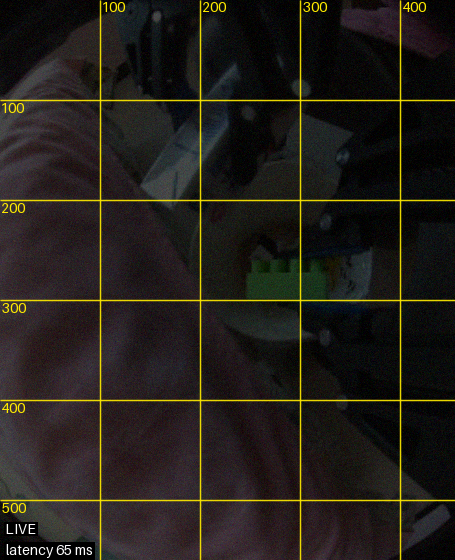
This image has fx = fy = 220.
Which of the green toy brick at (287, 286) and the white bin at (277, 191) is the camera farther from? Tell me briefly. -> The farther one is the white bin.
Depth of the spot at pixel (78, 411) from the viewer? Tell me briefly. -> The camera is 6.6 cm from the spot at pixel (78, 411).
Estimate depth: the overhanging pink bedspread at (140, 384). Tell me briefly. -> Roughly 9.0 cm.
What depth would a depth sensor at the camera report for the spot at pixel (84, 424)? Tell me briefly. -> The depth is 6.5 cm.
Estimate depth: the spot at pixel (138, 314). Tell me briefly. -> 11.3 cm, roughly.
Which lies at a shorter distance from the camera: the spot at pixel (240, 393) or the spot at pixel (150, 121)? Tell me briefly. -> The spot at pixel (240, 393), it seems.
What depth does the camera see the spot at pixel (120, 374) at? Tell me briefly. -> The spot at pixel (120, 374) sits about 8.7 cm away.
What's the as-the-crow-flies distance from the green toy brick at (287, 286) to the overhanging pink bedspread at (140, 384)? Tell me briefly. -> roughly 8.9 cm
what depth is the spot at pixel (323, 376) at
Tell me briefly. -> 51.3 cm.
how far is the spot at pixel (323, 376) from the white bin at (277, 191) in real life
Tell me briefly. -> roughly 48.9 cm
